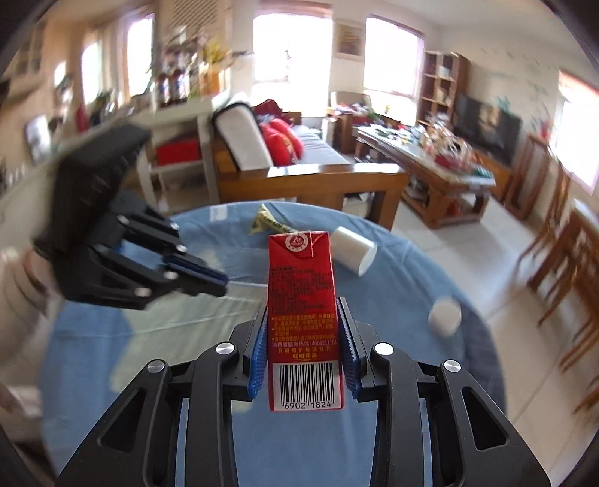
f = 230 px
**Question:** Estimate depth: the spot at pixel (184, 102). Measure in metres. Leave out the unit.
**Answer:** 0.84

**Question:** How much distance separates the camera from the spot at pixel (155, 371), in metres? Leave out the unit.
**Answer:** 0.06

**Question:** Camera distance of the spot at pixel (288, 318), in metres? Leave out the unit.
**Answer:** 0.10

**Question:** What's the range from the camera to the spot at pixel (348, 112), in metres? Leave out the unit.
**Answer:** 2.69

**Question:** 1 metre: is the spot at pixel (490, 237) farther than that from the camera? Return a boolean.
**Answer:** true

**Question:** How far is the spot at pixel (438, 172) from the spot at pixel (155, 371), in metres? Leave out the unit.
**Answer:** 1.85

**Question:** Between the spot at pixel (490, 237) and the spot at pixel (471, 112), what's the distance, in metres? Leave out the unit.
**Answer:** 2.33

**Question:** For my depth test, please say which of the spot at pixel (471, 112) and the spot at pixel (438, 172) is the farther object.
**Answer:** spot at pixel (471, 112)

